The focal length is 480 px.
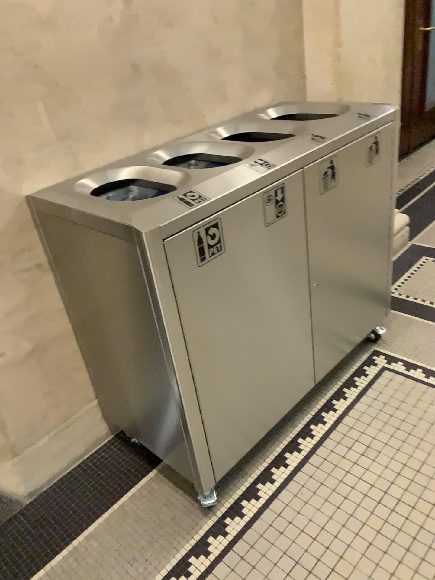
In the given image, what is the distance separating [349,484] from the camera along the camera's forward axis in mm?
1584

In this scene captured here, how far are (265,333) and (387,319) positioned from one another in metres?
0.97

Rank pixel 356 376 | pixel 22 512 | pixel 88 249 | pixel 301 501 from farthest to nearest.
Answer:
pixel 356 376 → pixel 22 512 → pixel 301 501 → pixel 88 249

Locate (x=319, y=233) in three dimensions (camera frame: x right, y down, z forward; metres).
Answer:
(0.33, -0.18, 1.57)

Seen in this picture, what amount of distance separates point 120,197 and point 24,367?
2.09 ft

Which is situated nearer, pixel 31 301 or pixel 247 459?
pixel 31 301

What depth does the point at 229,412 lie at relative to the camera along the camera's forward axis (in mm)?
1475

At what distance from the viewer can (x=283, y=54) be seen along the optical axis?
6.90 feet

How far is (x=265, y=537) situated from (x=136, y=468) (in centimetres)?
54

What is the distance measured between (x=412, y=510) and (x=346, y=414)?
43 centimetres

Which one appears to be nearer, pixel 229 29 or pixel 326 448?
pixel 326 448

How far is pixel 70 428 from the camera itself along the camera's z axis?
5.83 feet

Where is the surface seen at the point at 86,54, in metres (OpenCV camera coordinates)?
(-0.40, -0.71, 1.46)

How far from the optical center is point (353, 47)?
85.1 inches

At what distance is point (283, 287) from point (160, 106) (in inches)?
30.9

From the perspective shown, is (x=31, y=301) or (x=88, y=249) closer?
(x=88, y=249)

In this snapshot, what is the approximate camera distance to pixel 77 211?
1239 millimetres

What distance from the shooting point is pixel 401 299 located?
2438 millimetres

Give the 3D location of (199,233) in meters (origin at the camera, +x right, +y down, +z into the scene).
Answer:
(-0.05, -0.13, 1.18)

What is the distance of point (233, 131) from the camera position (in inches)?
70.8

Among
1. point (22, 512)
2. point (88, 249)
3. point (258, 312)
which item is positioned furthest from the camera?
point (22, 512)

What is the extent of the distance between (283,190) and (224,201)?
0.79ft

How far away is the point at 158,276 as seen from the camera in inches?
44.1
